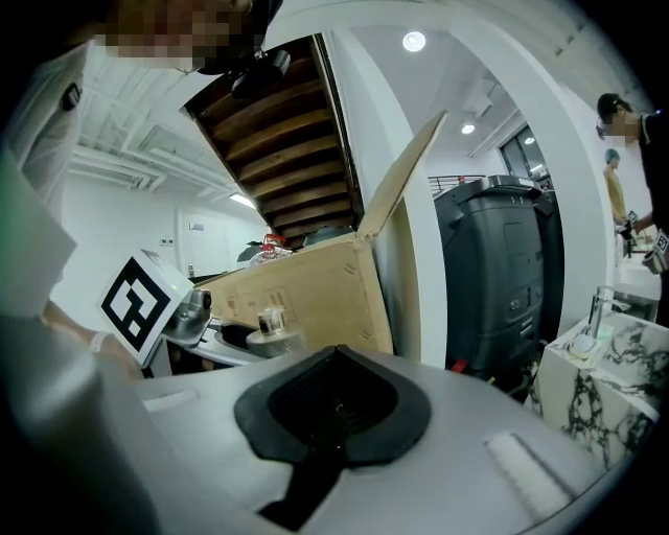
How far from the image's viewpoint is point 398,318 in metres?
0.818

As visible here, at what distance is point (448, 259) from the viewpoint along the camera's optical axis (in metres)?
0.583

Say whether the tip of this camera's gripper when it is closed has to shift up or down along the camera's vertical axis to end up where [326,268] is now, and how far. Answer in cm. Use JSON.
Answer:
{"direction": "up", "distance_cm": 5.0}

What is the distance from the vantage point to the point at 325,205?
208.2 centimetres

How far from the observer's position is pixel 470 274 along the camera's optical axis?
50.8 centimetres

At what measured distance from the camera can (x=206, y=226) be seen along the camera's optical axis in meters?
2.318

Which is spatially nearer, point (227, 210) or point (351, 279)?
point (351, 279)

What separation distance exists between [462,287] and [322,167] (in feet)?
5.622

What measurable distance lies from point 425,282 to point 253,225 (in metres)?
4.041

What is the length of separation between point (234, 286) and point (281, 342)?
0.722ft

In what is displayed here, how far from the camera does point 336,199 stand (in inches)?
79.90

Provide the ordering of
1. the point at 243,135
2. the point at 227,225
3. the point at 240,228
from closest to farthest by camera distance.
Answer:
the point at 243,135
the point at 227,225
the point at 240,228

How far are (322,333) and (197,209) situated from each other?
125.24 inches

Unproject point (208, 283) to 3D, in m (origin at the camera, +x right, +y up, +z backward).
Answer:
(-0.296, -0.042, -0.312)

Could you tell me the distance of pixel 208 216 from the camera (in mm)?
2366

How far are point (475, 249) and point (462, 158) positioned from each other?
7152mm

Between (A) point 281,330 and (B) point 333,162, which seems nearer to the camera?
(A) point 281,330

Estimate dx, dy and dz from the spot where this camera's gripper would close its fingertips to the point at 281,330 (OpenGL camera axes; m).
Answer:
(-0.047, -0.013, -0.043)

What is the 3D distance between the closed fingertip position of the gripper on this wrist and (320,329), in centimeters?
17.4

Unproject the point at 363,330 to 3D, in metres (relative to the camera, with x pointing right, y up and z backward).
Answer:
(0.049, -0.112, -0.258)

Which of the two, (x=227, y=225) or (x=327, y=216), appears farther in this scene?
(x=227, y=225)

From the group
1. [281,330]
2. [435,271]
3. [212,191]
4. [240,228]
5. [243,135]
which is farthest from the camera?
[240,228]

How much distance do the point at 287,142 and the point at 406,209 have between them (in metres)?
1.566

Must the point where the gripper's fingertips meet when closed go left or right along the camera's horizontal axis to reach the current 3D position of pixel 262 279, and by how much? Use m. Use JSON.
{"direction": "left", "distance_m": 0.120}

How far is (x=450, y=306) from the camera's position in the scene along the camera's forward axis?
0.601m

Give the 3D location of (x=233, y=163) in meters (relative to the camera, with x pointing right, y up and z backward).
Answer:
(-1.126, 1.144, -1.400)

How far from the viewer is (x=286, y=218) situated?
7.192ft
